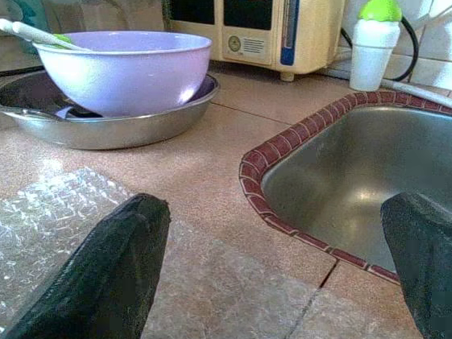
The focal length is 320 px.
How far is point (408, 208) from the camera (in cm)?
8.8
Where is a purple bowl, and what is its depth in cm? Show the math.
Location: (137, 73)
Edge pixels: (49, 74), (205, 74)
Apparent size = 205 − 49 = 156 px
Physical size ≈ 12.3 cm
Depth = focal length × physical size / apparent size = 320 × 12.3 / 156 = 25.2 cm
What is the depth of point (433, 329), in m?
0.076
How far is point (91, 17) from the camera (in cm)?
36.1
